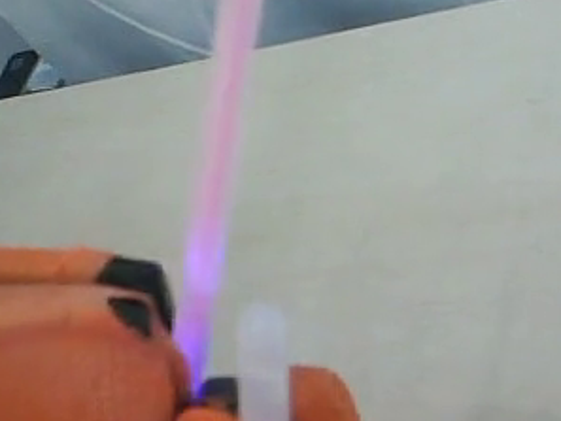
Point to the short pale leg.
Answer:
(265,348)

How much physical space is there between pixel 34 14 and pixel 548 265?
0.531m

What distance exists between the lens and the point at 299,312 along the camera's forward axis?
20.67 inches

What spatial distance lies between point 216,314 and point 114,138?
22.5cm

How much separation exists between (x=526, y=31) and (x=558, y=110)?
0.076m

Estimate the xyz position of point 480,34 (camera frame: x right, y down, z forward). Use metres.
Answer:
(0.129, -0.113, 0.601)

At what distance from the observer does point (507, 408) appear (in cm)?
43.3

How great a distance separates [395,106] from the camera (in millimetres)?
595

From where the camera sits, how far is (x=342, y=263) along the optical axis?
0.534 meters

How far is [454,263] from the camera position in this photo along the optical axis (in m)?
0.497

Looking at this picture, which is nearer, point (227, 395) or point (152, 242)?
point (227, 395)

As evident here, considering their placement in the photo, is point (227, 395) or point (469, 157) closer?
point (227, 395)

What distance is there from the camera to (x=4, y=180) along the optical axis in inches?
30.06

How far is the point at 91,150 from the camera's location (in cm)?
73.0

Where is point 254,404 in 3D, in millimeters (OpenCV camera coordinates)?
(-3, 20, 98)

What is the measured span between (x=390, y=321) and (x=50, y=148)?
0.381 meters

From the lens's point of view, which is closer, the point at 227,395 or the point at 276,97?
the point at 227,395

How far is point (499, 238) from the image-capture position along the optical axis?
49.4 centimetres
